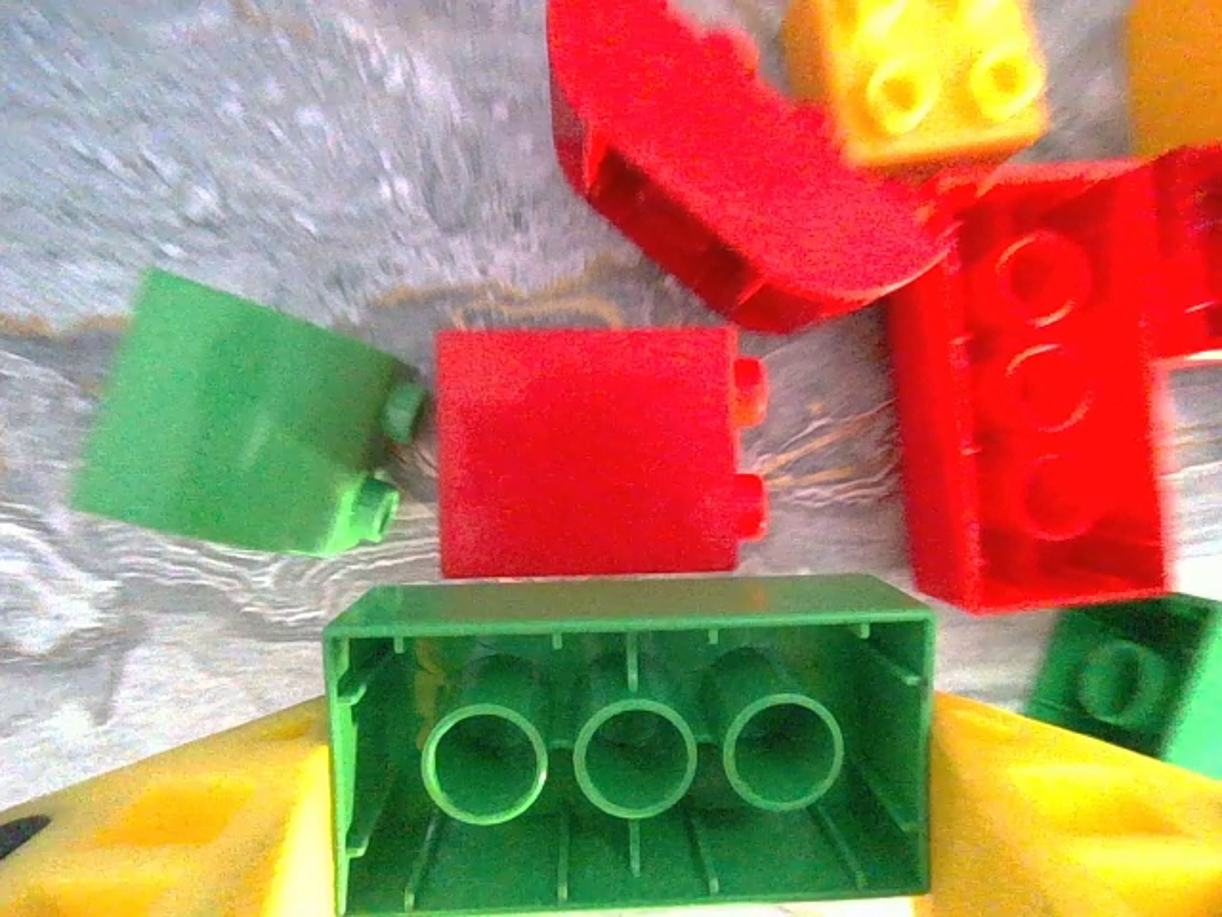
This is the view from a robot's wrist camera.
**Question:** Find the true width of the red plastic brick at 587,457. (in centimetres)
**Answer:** about 3.8 centimetres

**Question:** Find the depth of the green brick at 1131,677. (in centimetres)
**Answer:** about 11.4 centimetres

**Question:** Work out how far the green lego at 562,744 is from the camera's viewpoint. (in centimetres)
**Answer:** about 8.9 centimetres

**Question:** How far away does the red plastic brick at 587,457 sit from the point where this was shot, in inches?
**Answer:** about 3.7 inches

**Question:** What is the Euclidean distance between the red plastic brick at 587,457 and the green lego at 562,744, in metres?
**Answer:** about 0.035 metres

